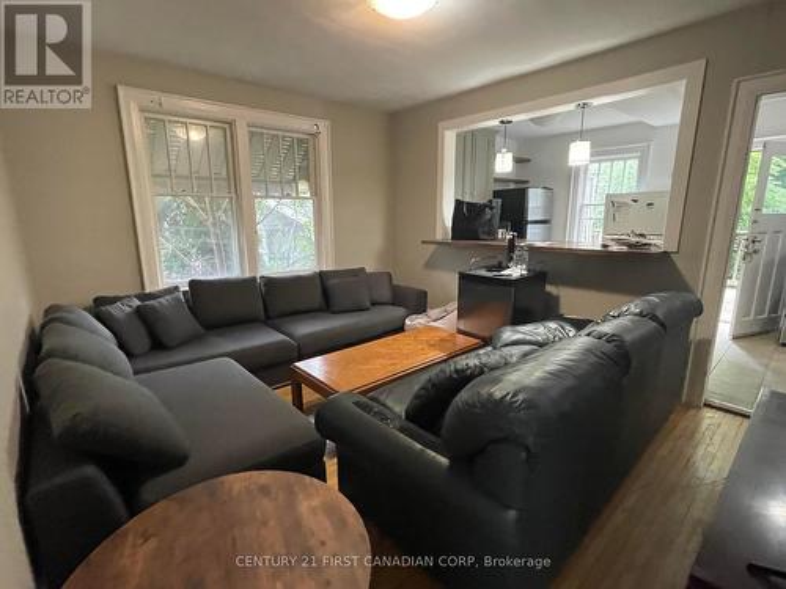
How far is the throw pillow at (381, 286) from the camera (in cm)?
407.8
